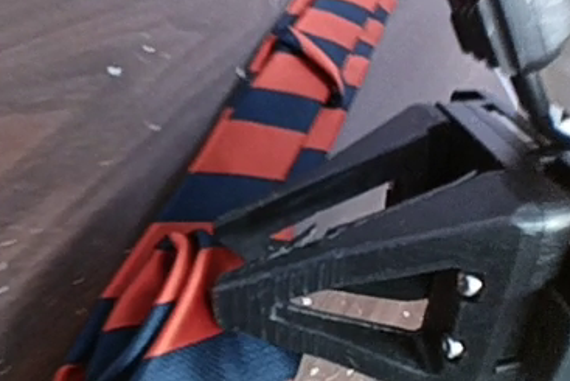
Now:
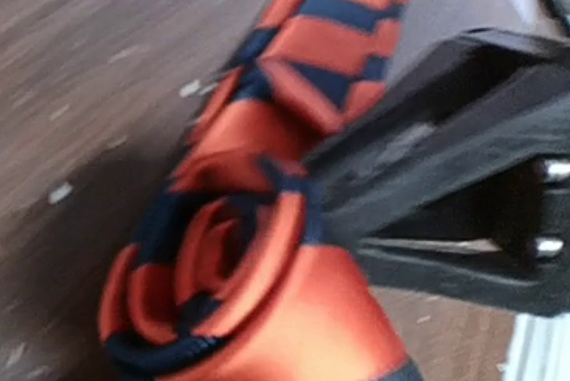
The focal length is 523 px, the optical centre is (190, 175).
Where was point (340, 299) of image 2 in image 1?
moved
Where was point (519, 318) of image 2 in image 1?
out of view
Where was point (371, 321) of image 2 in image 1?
moved
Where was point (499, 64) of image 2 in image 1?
moved
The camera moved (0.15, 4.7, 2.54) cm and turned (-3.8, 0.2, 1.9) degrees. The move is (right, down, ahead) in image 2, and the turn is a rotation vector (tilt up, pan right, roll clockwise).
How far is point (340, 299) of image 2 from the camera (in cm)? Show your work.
Same point in image 1: it moved, so can't triangulate
Depth by eye ≈ 8.7 cm
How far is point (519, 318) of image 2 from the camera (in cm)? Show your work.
Same point in image 1: out of view, so can't triangulate
Depth by eye ≈ 24.0 cm
